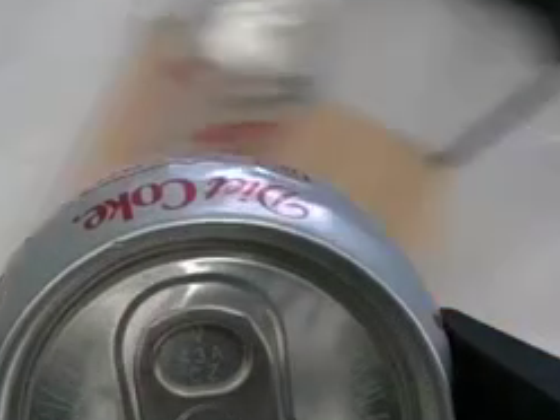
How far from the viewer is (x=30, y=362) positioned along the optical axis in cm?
8.3

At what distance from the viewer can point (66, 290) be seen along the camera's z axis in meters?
0.084

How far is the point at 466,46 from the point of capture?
2.073ft

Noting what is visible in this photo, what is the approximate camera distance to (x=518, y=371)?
0.292ft

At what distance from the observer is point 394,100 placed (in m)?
0.568

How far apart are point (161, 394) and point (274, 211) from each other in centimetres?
2.6

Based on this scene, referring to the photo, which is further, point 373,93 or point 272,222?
point 373,93

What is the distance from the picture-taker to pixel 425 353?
0.298ft

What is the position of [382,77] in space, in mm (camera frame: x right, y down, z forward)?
(74, -99, 575)

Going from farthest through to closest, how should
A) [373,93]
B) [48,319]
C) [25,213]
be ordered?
[373,93]
[25,213]
[48,319]

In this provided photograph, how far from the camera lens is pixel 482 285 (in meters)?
0.527

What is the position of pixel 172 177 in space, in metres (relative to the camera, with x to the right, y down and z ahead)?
(-0.014, -0.004, 0.093)

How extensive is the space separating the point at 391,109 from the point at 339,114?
0.048m

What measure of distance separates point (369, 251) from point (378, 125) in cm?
46.1

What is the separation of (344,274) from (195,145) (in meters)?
0.389

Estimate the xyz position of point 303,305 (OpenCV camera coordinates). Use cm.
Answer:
(0.2, 1.2, 9.0)

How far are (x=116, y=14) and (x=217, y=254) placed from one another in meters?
0.451

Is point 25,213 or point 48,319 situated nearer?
point 48,319

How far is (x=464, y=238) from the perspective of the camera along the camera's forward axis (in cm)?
53.9

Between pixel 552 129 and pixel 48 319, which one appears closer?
pixel 48 319

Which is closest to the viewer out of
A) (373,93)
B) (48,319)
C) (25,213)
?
(48,319)

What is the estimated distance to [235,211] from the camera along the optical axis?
3.48 inches

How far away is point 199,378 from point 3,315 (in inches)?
0.99
